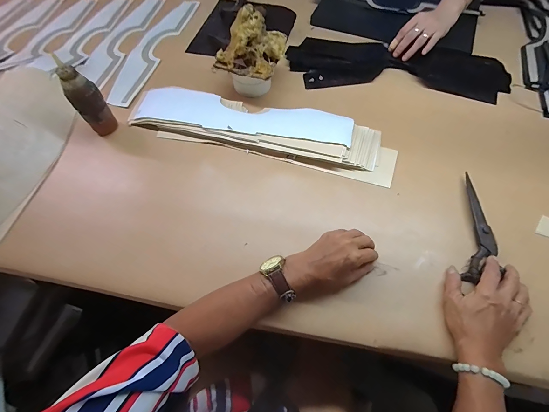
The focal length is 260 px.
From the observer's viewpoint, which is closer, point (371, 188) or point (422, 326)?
point (422, 326)

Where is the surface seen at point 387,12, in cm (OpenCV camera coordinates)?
(30.5, -52.1, 71.2)

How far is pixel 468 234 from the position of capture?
42.0 cm

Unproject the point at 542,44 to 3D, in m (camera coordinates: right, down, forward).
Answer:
(0.643, -0.386, 0.633)

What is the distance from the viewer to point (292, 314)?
1.199 ft

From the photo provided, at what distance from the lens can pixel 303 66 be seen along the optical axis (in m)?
0.622

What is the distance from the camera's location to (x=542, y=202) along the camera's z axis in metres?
0.456

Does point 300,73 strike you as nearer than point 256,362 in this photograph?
No

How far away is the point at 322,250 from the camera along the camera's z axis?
0.368 m

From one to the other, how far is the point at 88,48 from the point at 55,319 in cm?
67.6

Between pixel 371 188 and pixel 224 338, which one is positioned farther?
pixel 371 188

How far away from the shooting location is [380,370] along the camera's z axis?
0.785 meters

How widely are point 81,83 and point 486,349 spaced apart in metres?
0.707

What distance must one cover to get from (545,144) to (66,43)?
3.581 feet

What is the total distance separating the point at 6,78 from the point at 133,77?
235 millimetres

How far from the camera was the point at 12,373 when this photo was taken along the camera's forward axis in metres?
0.591

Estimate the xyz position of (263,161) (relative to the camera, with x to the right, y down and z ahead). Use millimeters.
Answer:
(-21, -86, 507)

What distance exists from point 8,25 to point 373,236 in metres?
1.053

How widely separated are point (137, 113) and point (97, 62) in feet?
0.718

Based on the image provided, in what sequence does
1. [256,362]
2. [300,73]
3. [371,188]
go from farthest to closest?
[300,73]
[256,362]
[371,188]

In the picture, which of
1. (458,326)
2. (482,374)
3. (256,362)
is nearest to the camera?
(482,374)

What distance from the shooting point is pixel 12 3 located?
72.9 cm

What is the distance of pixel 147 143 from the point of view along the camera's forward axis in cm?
54.1
